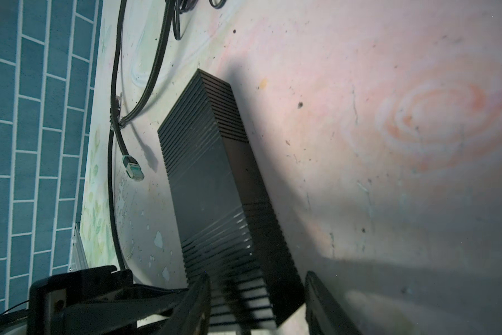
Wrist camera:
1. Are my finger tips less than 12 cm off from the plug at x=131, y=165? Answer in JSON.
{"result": false}
